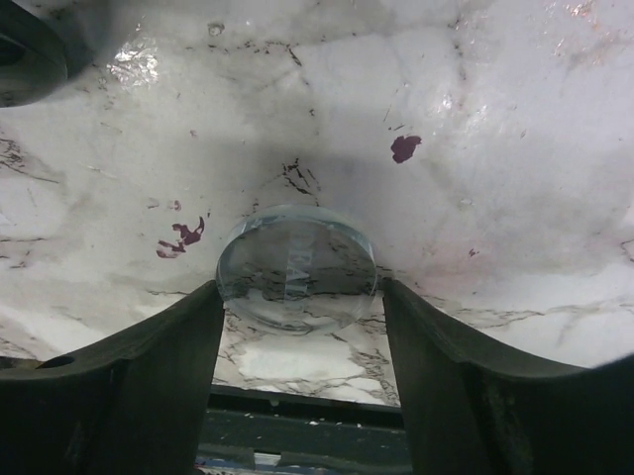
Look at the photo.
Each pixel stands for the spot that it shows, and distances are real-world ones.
The direct distance between the spot at <393, 141> and the spot at <495, 262> works out to 0.06 m.
In the depth comparison of the spot at <157, 30> and the spot at <10, 169>, the closer one is the spot at <157, 30>.
Given the spot at <495, 262> and the spot at <165, 100>, the farther one from the lens is the spot at <495, 262>.
The spot at <562, 406> appears at a camera distance of 0.05 m.
The camera is separated from the spot at <393, 141> by 0.11 m.
Seen from the camera, the spot at <260, 147> lies at a depth of 0.12 m.
The vector from the spot at <562, 406> to the spot at <157, 30> has a length of 0.11 m.
